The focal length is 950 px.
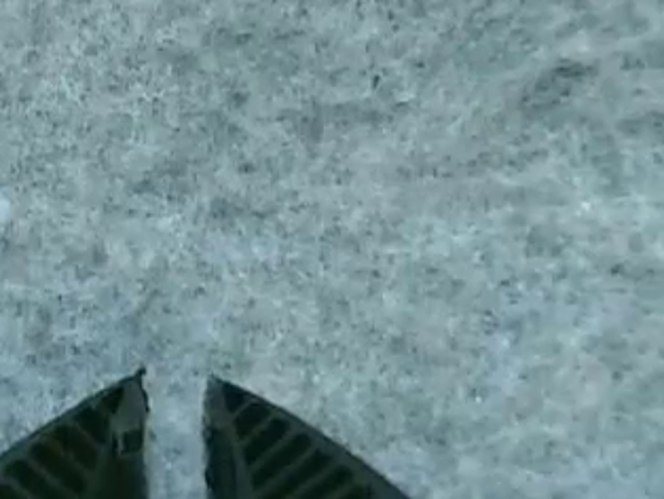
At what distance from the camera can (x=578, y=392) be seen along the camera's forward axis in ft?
0.423

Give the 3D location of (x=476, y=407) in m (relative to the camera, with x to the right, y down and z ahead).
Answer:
(0.019, 0.021, 0.130)

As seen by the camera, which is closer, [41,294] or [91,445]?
[91,445]

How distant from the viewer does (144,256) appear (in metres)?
0.137

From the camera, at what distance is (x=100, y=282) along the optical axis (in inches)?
5.43

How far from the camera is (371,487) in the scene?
0.106 meters

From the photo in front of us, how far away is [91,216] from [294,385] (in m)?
0.039

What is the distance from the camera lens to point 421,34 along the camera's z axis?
0.134 metres

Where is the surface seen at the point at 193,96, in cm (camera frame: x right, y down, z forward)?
(-2.0, -2.2, 13.8)

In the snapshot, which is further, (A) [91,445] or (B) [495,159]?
(B) [495,159]

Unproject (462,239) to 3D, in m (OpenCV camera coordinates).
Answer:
(0.017, -0.001, 0.132)

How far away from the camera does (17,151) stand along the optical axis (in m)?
0.141

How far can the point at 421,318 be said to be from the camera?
0.132 metres

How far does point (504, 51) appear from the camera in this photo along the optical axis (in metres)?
0.133

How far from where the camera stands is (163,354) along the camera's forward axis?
0.136 m

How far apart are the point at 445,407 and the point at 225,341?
3.1 centimetres

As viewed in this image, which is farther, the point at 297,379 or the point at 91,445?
the point at 297,379

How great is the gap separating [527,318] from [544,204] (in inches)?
0.60

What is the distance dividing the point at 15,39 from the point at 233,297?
2.07 inches

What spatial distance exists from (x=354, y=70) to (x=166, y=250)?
0.121ft

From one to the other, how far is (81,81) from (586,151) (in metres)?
0.072
